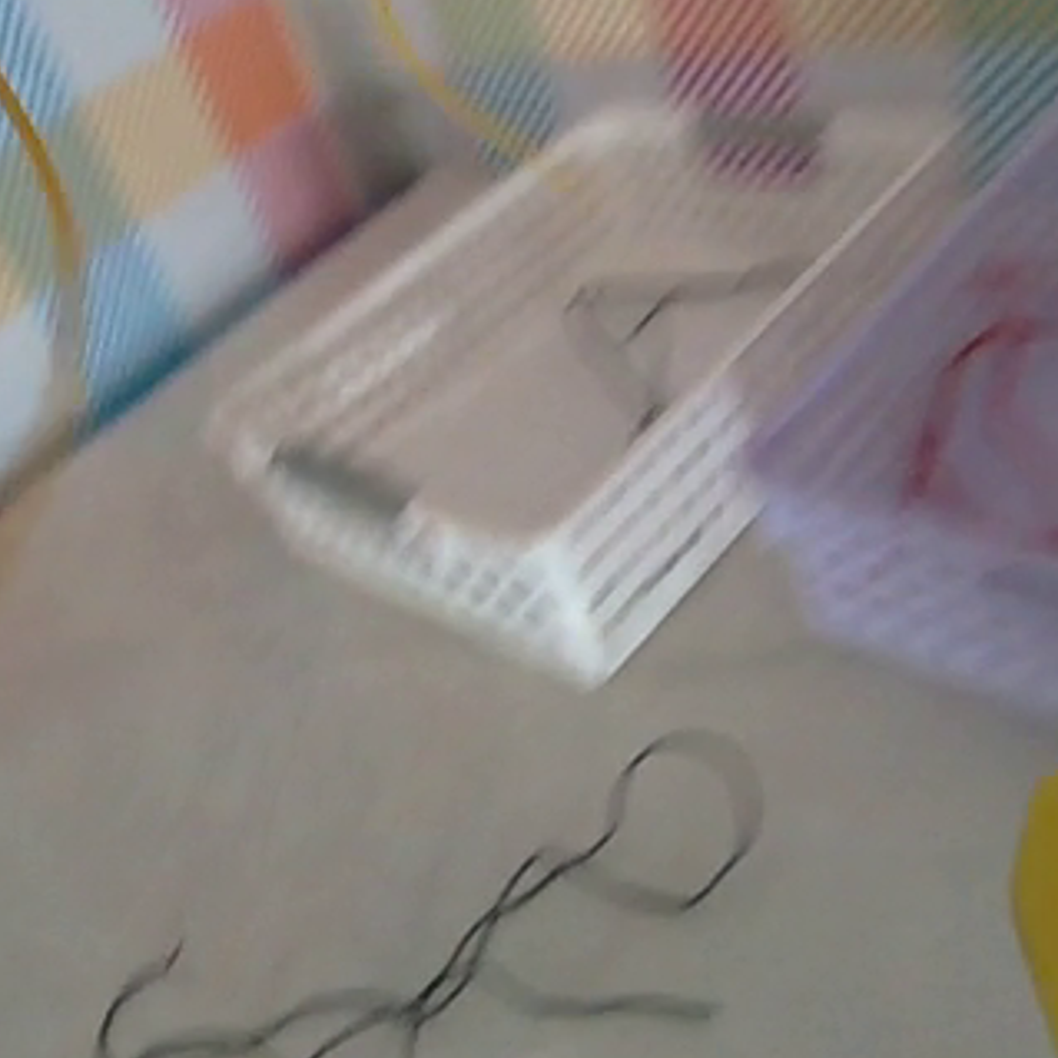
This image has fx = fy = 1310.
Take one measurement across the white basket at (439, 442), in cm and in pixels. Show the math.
Actual size ≈ 32.1 cm
Edge pixels: (360, 579), (944, 125)
Size in pixels = sqrt((944 - 360)^2 + (579 - 125)^2) = 740 px
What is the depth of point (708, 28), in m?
0.74
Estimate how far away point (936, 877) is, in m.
0.38
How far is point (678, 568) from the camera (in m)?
0.49
